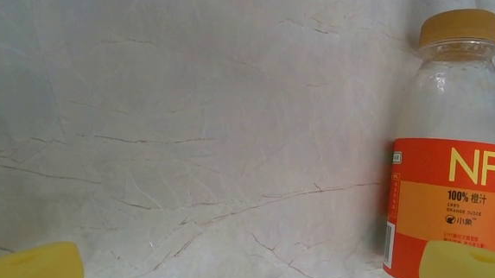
If the robot turned its wrist camera as little as possible so that the orange nfc bottle at (453, 152) just slipped out of view, would it turn right or left?
A: left
B: right
A
When packing items in order from the camera's right side to its left side, would the gripper be packed after the orange nfc bottle at (453, 152)?
A: yes
B: no
A
